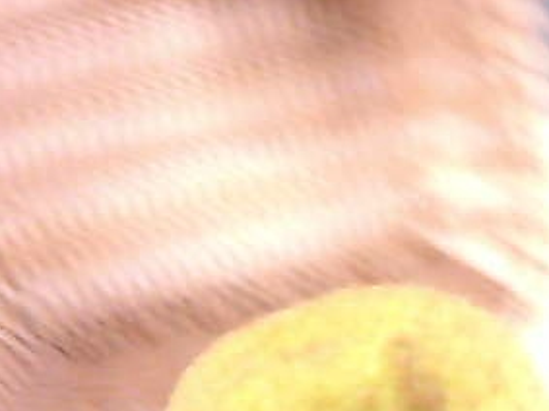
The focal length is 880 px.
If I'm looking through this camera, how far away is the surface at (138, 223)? 278mm
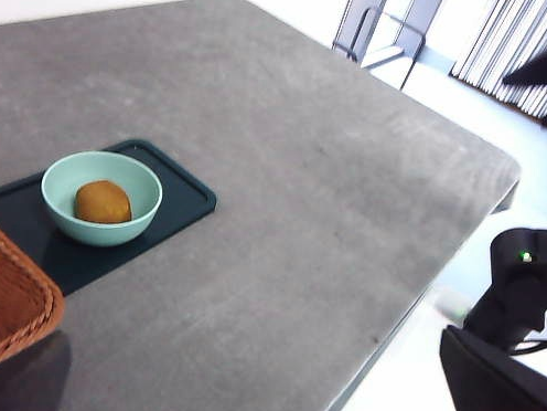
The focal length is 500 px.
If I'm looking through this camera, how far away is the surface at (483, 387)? 101mm
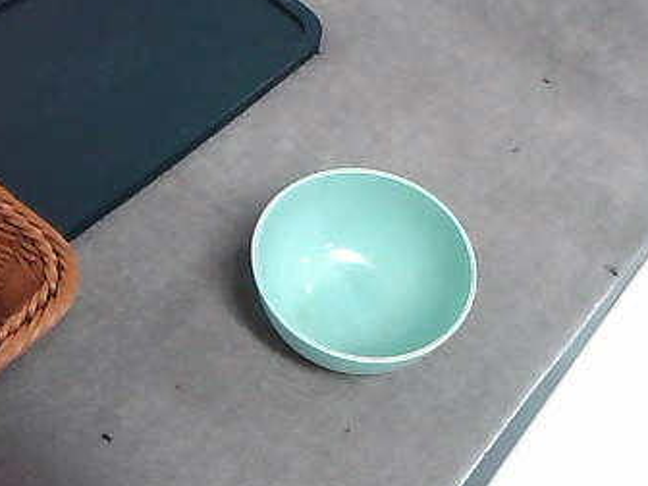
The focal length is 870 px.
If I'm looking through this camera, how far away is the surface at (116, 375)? 465mm
